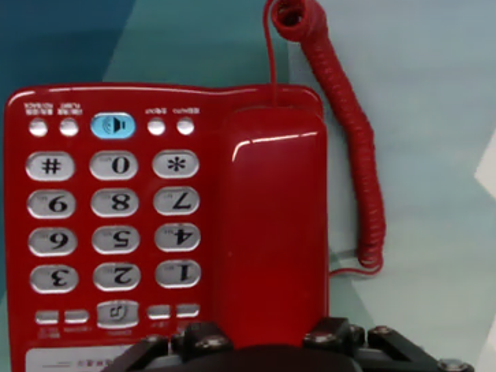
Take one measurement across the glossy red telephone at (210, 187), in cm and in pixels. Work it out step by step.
True size ≈ 19.7 cm
Endpoints: (5, 241), (373, 145)
Apparent size = √((373 − 5)² + (241 − 145)²) = 380 px
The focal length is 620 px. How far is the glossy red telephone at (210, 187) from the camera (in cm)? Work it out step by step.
Depth = focal length × true size / apparent size = 620 × 19.7 / 380 = 32.1 cm
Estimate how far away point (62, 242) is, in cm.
30.3
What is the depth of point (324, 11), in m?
0.313
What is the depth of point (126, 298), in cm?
30.7
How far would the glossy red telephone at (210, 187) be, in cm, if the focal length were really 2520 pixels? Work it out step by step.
Depth = focal length × true size / apparent size = 2520 × 19.7 / 380 = 130.6 cm
